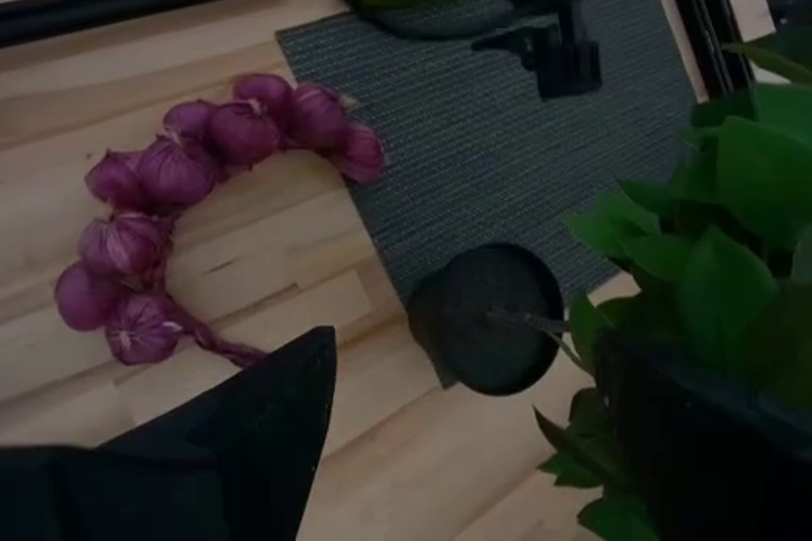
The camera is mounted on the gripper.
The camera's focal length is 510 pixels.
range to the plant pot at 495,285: 40.7 cm
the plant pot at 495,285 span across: 12.5 cm
